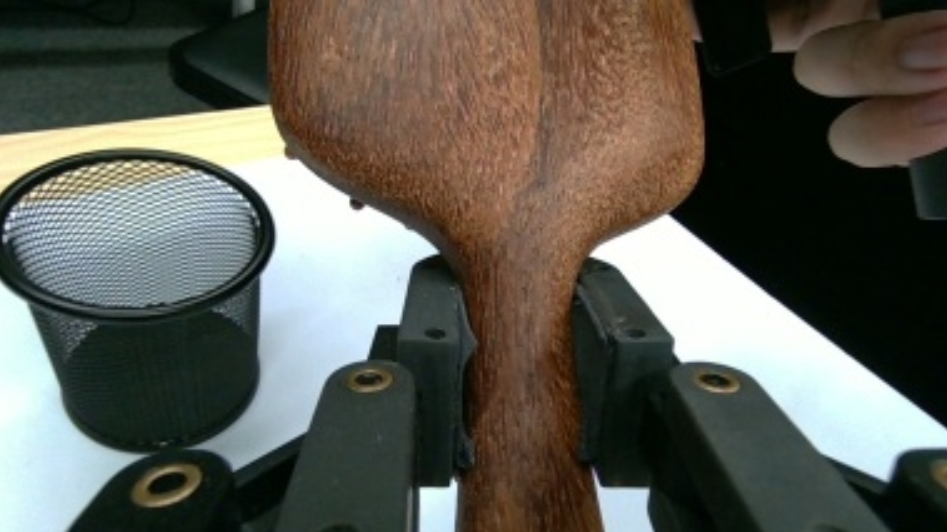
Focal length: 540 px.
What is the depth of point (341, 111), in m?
0.081
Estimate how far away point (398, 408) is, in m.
0.062
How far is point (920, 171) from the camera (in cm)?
16.5
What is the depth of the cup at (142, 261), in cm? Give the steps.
Real size ≈ 12.5 cm
Edge pixels: (87, 156), (227, 424)
Apparent size = √((227 - 87)² + (424 - 156)²) = 302 px
Distance = focal length · real size / apparent size = 540 · 12.5 / 302 = 22.4 cm
